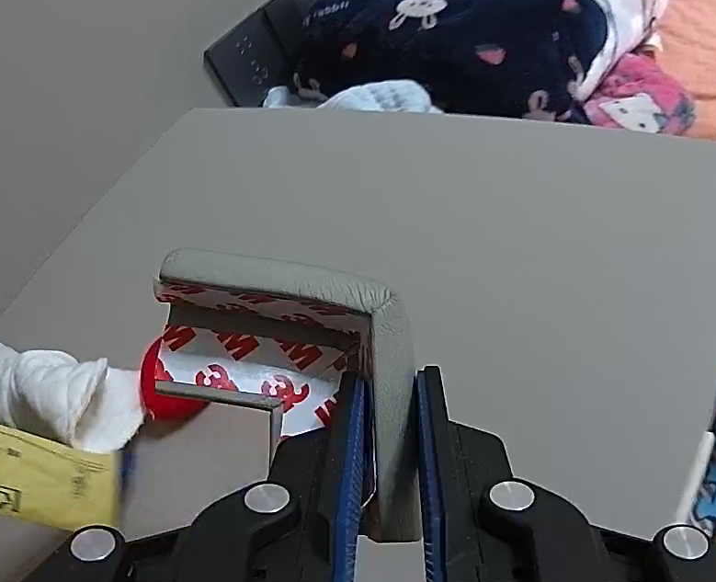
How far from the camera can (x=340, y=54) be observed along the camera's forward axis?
0.500 meters

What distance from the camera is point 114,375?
26.7 centimetres

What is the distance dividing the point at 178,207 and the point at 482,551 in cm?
37.9

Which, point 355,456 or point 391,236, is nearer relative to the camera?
point 355,456

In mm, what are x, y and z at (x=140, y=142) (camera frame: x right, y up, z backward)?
(-210, 138, -498)

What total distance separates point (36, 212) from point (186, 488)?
0.322 metres

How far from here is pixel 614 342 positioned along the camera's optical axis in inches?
8.02

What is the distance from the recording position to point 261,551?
2.95 inches

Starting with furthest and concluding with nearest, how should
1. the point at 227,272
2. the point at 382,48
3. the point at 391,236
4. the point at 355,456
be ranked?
the point at 382,48
the point at 391,236
the point at 227,272
the point at 355,456

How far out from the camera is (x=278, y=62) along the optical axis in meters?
0.580

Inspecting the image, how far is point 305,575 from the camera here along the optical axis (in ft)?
0.233

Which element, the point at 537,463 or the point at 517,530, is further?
the point at 537,463

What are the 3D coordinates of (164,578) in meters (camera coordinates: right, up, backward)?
(-0.029, -0.042, -0.071)

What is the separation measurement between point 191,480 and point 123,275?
19.0cm

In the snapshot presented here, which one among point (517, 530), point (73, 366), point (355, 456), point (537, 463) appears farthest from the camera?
point (73, 366)

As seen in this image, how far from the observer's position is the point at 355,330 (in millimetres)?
124

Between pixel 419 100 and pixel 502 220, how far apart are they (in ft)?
0.639

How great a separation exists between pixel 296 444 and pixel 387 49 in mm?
431

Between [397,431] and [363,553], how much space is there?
0.110m

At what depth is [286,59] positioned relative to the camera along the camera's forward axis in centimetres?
58.7

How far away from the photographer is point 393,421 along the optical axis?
0.356 feet

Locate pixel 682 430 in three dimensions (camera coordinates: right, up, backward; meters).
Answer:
(0.113, -0.051, -0.171)
